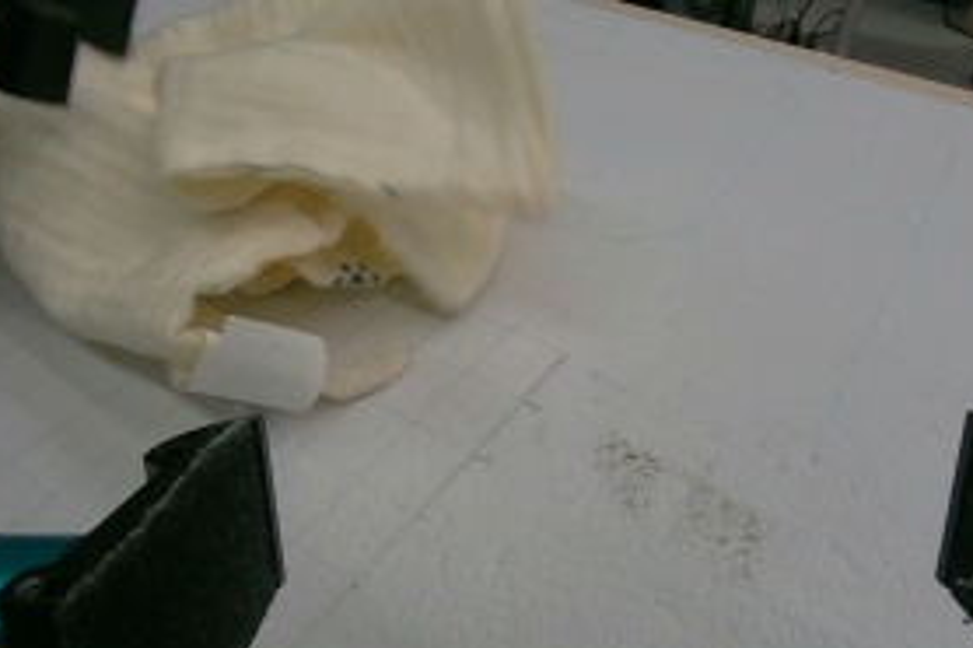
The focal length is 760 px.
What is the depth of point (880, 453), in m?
0.208
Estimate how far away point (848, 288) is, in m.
0.257
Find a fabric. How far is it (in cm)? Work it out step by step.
Location: (309, 141)
Opposite edges: (29, 284), (549, 115)
Size in the image = √((549 - 29)² + (284 - 115)²) = 547 px
Actual size ≈ 15.6 cm
Depth = focal length × actual size / size in the image = 760 × 15.6 / 547 = 21.7 cm
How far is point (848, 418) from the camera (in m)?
0.216
